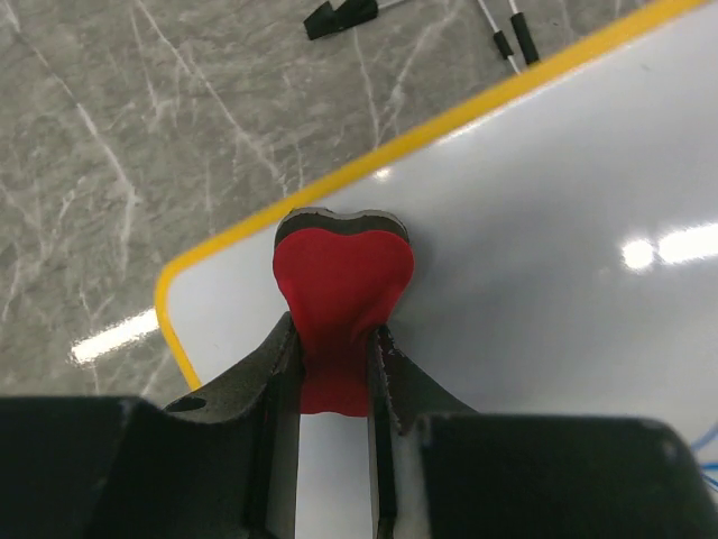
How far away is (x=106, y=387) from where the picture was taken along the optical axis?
1.254ft

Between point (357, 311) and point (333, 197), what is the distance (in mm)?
42

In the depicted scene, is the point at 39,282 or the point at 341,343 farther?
the point at 39,282

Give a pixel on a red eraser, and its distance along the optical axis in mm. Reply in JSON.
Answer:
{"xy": [342, 281], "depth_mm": 116}

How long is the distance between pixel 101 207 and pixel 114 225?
0.065ft

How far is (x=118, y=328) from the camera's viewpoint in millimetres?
385

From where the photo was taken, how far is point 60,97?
1.268ft

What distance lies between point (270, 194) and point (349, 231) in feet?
1.02

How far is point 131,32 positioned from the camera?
0.40 metres

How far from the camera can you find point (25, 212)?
0.38m

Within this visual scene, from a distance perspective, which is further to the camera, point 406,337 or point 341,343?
point 406,337

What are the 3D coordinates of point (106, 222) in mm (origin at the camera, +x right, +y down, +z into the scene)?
(-224, -44, 387)

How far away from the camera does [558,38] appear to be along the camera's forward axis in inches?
17.78

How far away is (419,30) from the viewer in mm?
432

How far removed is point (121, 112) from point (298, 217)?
0.36 metres

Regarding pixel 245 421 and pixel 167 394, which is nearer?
pixel 245 421

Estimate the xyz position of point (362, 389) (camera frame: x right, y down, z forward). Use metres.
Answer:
(0.002, 0.037, 0.140)

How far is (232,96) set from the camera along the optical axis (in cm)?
40.6
